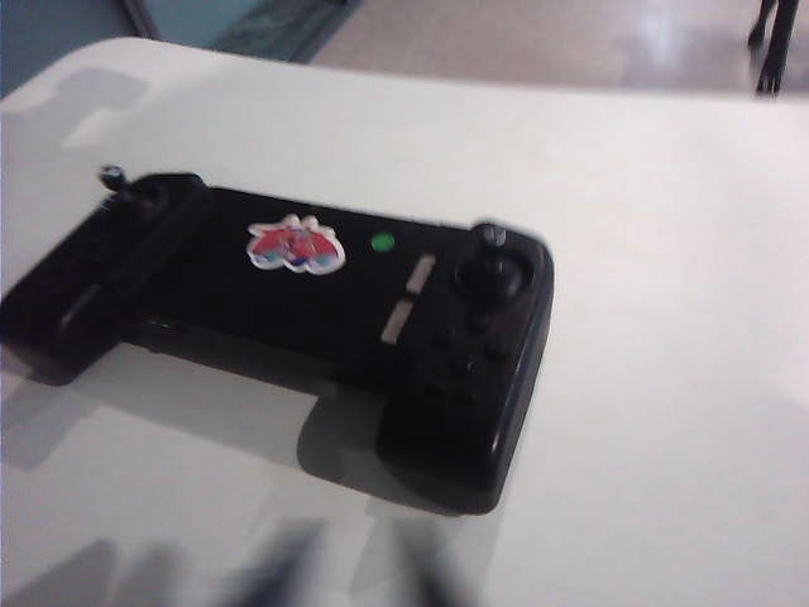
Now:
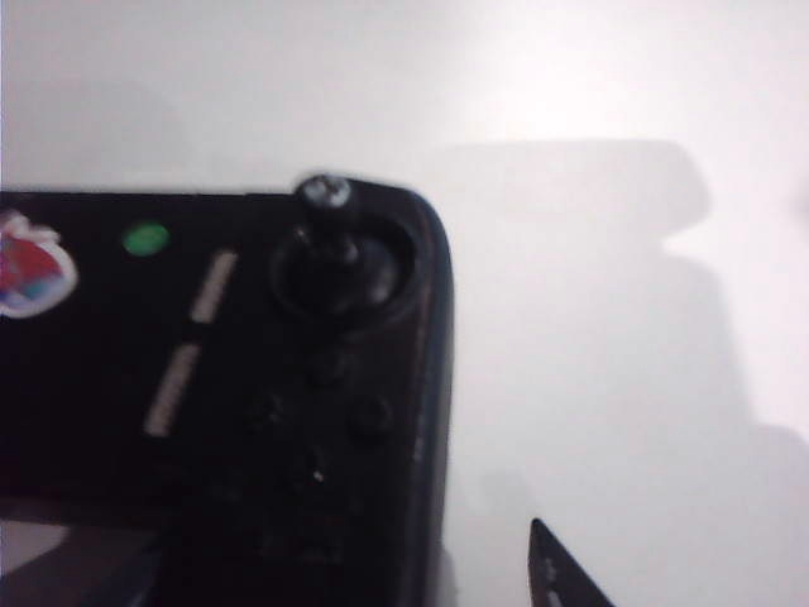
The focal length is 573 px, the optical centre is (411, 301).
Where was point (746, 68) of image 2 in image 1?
[764, 174]
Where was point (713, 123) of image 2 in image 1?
[738, 206]
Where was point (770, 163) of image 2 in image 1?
[772, 232]
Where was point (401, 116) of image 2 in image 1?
[531, 190]
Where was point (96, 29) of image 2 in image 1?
[330, 125]
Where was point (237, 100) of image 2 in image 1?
[424, 175]
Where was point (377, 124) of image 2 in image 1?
[515, 194]
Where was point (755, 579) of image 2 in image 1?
[735, 447]
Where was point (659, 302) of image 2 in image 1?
[691, 305]
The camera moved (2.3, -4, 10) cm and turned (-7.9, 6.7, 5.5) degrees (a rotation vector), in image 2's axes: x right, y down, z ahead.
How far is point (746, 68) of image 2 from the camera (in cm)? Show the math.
Same point in image 1: (764, 174)
Lens distortion: small
Corrected for the turn = (764, 174) rotated by (7.9, -6.7, -5.5) degrees = (673, 69)
Shift in x = 673 - 746 = -73 px
Pixels from centre = 673 - 411 = 262 px
Depth = (focal length · move right - pixels from centre · move ahead) / shift = (573 · 2.3 - 262 · 10) / (-73) = (1317.9 - 2620) / (-73) = -1302.1 / (-73) = 17.8 cm
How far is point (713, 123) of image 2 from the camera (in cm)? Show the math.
Same point in image 1: (738, 206)
Lens distortion: small
Corrected for the turn = (738, 206) rotated by (7.9, -6.7, -5.5) degrees = (650, 103)
Shift in x = 650 - 713 = -63 px
Pixels from centre = 650 - 411 = 239 px
Depth = (focal length · move right - pixels from centre · move ahead) / shift = (573 · 2.3 - 239 · 10) / (-63) = (1317.9 - 2390) / (-63) = -1072.1 / (-63) = 17.0 cm
